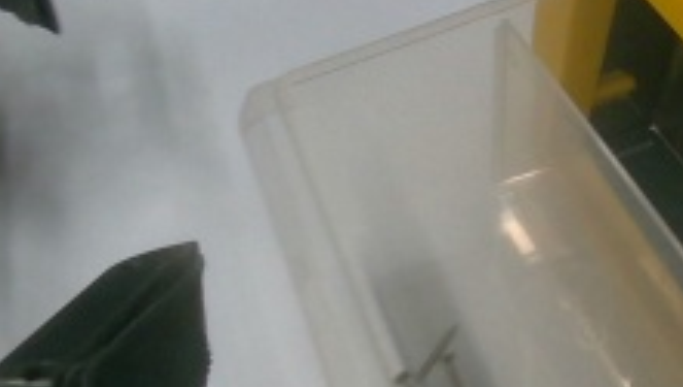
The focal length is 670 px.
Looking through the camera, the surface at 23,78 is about 36 cm away.
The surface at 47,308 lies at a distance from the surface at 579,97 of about 22 cm.
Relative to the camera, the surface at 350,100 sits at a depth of 19 cm.
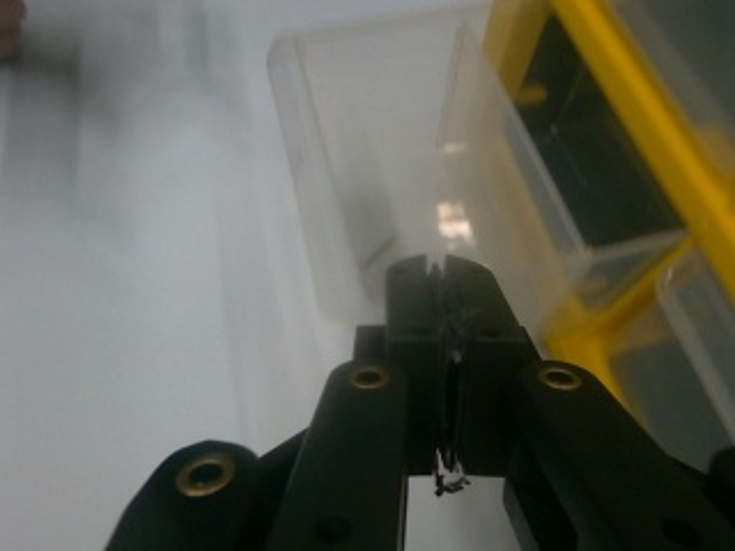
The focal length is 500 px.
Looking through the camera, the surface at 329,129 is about 22 cm away.
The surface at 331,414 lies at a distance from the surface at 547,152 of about 23 cm.
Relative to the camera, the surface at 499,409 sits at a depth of 8 cm.
